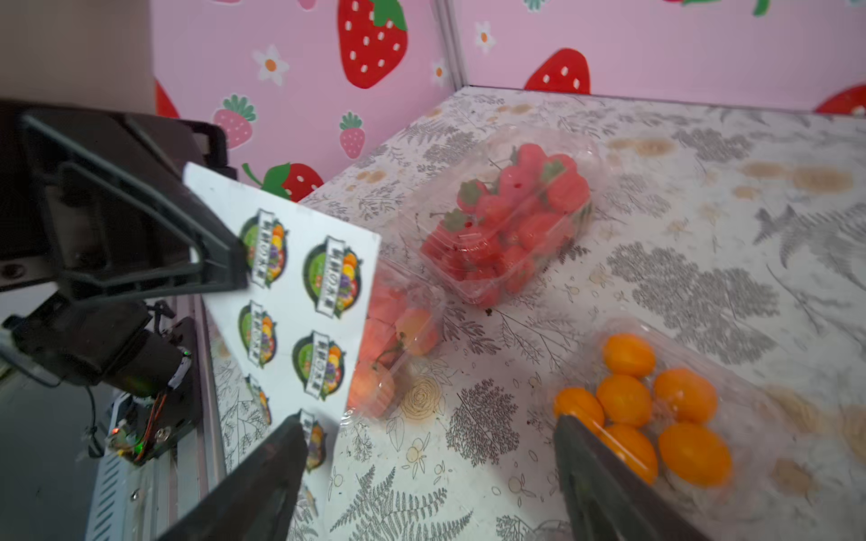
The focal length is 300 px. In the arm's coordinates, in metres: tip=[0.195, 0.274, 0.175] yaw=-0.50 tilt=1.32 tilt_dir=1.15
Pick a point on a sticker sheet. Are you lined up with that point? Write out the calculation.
Sticker sheet: at (293, 305)
Going straight down, the gripper lands at: (503, 538)
Offset right in the image: about -0.029 m
Offset up in the image: about 0.022 m
Image right, in the arm's axes = (cos(yaw), sin(yaw)) = (cos(-0.50), sin(-0.50)) = (0.878, -0.479)
Image up, in the arm's axes = (-sin(yaw), cos(yaw)) = (0.479, 0.878)
Move = offset right * image right + offset up * image up = -0.029 * (0.878, -0.479) + 0.022 * (0.479, 0.878) = (-0.015, 0.033) m
New position = tip + move = (0.195, 0.274) + (-0.015, 0.033) = (0.180, 0.307) m
Distance to move = sqrt((-0.015)^2 + 0.033^2) = 0.036 m
Lined up (within 0.02 m)? 0.036 >= 0.02, so no
